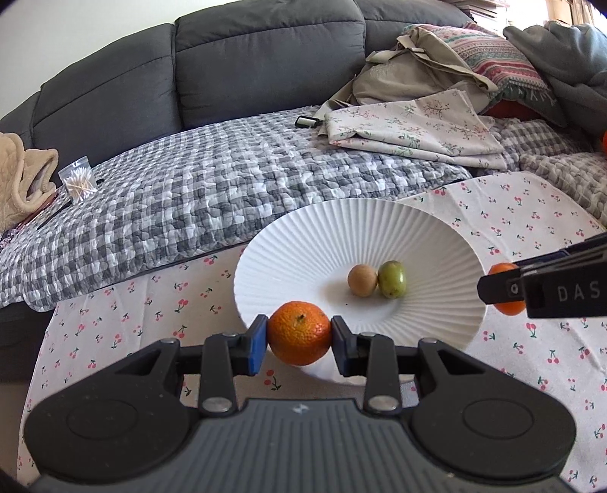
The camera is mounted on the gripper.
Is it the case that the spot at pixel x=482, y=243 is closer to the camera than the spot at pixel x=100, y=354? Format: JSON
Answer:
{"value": false}
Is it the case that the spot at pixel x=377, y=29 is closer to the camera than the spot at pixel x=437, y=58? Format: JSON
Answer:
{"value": false}
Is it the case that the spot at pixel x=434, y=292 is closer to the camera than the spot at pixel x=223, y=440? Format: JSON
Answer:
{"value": false}
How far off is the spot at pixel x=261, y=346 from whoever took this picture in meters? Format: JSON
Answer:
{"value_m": 0.12}
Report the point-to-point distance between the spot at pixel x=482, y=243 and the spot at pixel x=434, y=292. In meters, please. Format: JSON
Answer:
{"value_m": 0.12}
